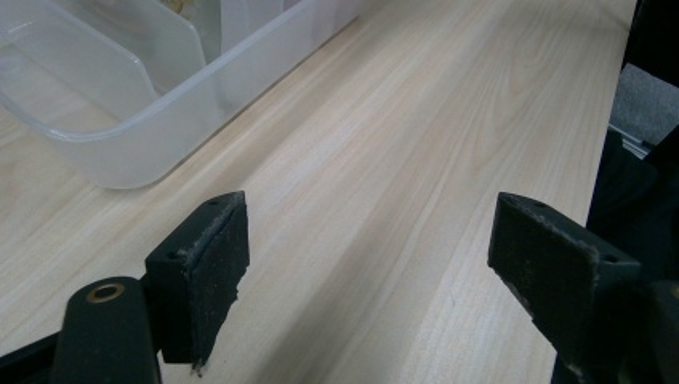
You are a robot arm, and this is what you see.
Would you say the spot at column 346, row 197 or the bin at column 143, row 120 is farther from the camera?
spot at column 346, row 197
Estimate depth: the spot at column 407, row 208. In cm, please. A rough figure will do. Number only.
19
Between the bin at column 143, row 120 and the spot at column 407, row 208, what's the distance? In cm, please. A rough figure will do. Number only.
13
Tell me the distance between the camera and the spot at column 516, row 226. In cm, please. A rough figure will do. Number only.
8
